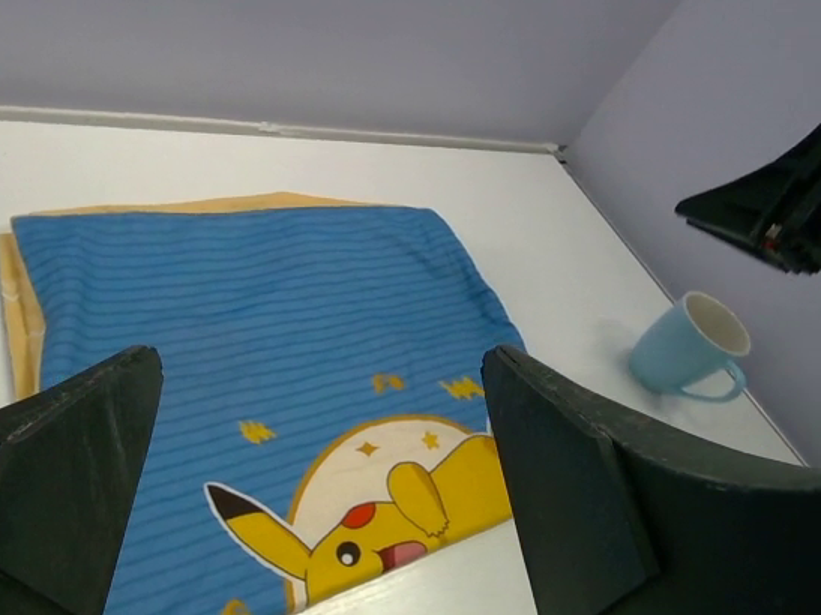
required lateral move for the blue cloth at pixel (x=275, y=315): Left
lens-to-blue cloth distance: 53.3 centimeters
